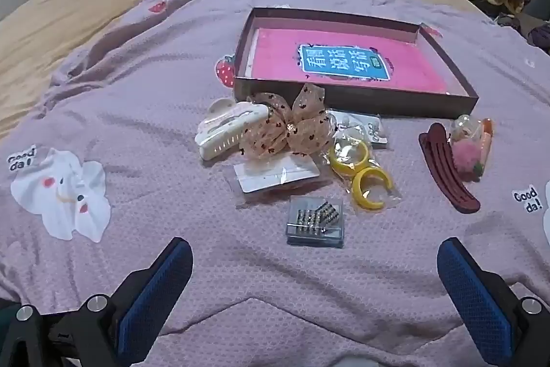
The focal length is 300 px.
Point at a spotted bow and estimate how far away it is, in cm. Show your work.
Location: (303, 125)
Edge pixels: (244, 132), (326, 114)
Apparent size = √((326 − 244)² + (132 − 114)²) = 84 px
Real size ≈ 7.8 cm
Depth = focal length × real size ÷ apparent size = 300 × 7.8 ÷ 84 = 27.9 cm
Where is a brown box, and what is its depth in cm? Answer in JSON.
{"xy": [351, 96], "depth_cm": 31.9}
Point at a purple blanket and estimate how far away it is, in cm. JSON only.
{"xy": [279, 338], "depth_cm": 18.1}
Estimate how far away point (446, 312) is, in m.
0.200
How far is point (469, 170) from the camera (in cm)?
28.3
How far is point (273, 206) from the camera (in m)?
0.243
